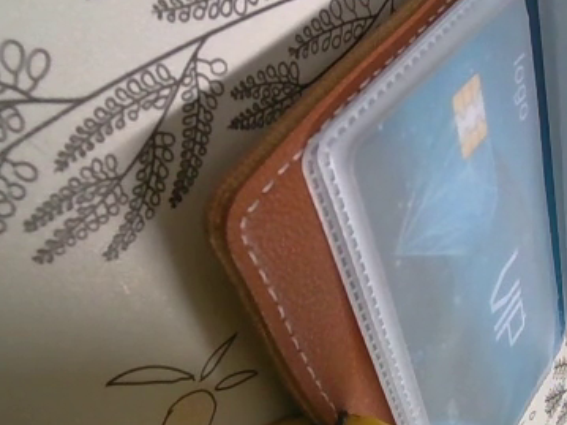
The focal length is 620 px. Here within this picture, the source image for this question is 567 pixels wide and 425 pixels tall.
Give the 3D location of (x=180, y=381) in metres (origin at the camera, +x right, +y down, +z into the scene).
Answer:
(-0.012, 0.021, 0.075)

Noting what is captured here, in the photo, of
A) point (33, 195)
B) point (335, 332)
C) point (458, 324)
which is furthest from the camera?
point (458, 324)

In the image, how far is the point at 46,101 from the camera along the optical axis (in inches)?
2.28

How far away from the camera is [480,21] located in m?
0.090

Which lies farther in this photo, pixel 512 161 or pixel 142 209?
pixel 512 161

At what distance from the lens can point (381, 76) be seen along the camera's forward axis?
0.252ft

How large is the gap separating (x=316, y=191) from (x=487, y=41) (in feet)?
0.135

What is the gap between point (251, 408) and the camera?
3.33 inches

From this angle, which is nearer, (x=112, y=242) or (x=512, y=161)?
(x=112, y=242)

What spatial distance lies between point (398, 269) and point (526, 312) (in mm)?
53

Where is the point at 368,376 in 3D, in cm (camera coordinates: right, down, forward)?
(1.2, 2.4, 8.8)

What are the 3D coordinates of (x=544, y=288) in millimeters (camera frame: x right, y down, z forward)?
(56, 16, 129)

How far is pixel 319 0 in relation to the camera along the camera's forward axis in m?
0.081

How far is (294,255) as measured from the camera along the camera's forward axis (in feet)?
0.234

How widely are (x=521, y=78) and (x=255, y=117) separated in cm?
5.2

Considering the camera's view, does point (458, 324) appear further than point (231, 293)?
Yes

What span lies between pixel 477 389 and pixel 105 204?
81 mm

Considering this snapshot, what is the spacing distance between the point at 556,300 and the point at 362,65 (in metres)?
0.089

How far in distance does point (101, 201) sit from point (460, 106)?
54mm

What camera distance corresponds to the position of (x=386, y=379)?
9.0 cm

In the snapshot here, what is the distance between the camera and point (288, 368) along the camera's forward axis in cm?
7.7

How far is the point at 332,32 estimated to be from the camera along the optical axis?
8.4 cm

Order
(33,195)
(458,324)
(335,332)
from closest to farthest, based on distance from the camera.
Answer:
1. (33,195)
2. (335,332)
3. (458,324)
